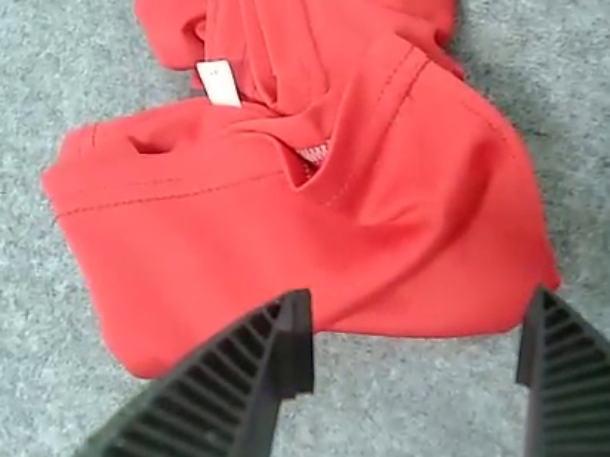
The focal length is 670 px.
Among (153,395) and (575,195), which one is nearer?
(153,395)

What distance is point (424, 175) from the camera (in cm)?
19.7

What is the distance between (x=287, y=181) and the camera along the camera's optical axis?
19.7cm

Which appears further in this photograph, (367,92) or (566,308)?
(367,92)

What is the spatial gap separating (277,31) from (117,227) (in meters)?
0.086

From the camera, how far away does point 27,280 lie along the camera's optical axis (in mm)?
279

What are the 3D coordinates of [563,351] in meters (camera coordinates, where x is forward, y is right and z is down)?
(0.107, 0.042, 0.020)

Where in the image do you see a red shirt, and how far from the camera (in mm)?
[310, 120], 199 mm

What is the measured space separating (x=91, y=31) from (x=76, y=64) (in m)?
0.015

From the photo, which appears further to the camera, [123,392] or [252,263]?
[123,392]

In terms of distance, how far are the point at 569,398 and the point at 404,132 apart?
116 millimetres

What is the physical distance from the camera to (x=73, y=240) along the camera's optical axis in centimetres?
23.2

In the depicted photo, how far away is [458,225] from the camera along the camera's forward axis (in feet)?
0.665

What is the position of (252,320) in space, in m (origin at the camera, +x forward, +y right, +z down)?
(0.122, -0.009, 0.016)

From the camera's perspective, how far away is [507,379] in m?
0.224

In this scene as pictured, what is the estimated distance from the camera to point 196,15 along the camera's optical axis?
0.797ft

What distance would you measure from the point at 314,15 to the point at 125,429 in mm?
168

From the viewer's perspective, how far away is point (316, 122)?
199 mm
